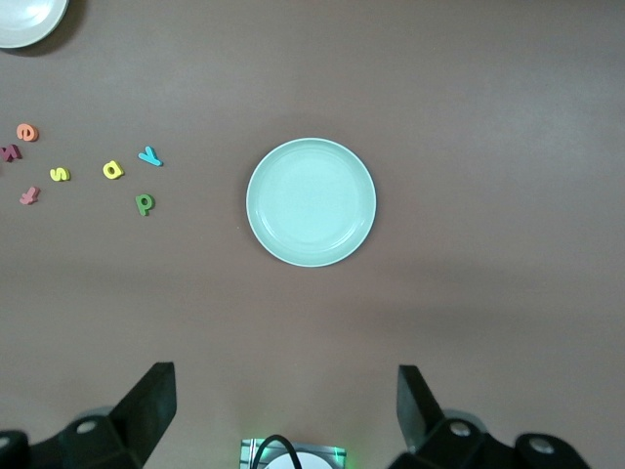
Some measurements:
### How much must you move, and which ways, to put your fingers on the blue plate located at (311, 191)? [centimetres]
right 0.9 centimeters; up 8.0 centimeters; forward 44.2 centimeters

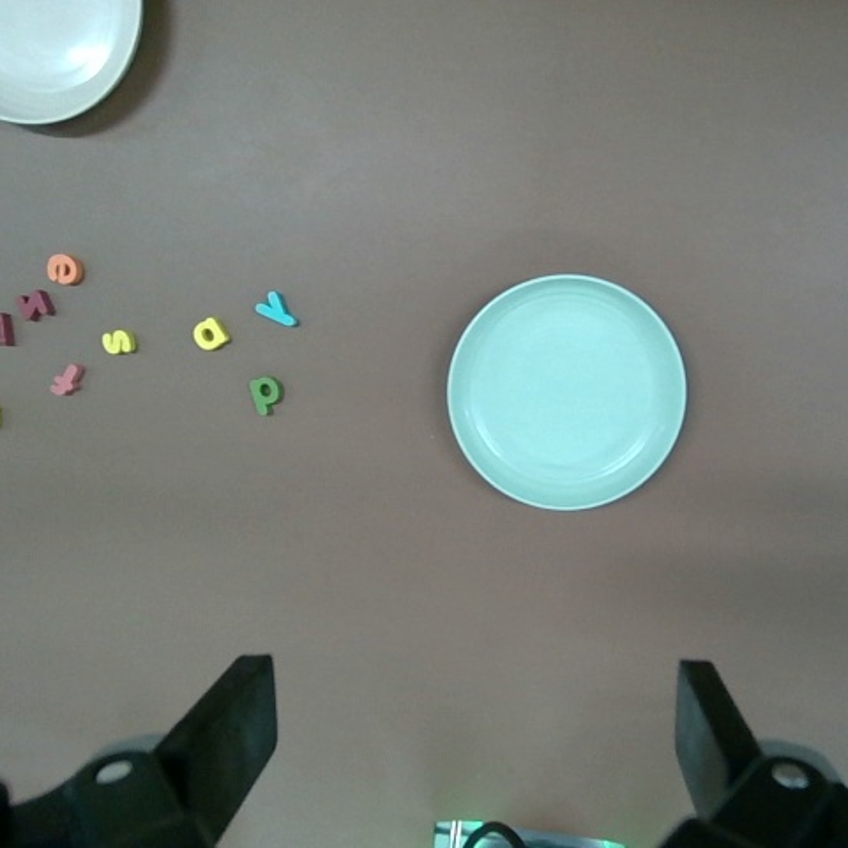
### How much must you move, and which ways, to put your fingers on the blue plate located at (567, 389)? [centimetres]
right 5.0 centimeters; up 4.2 centimeters; forward 43.2 centimeters

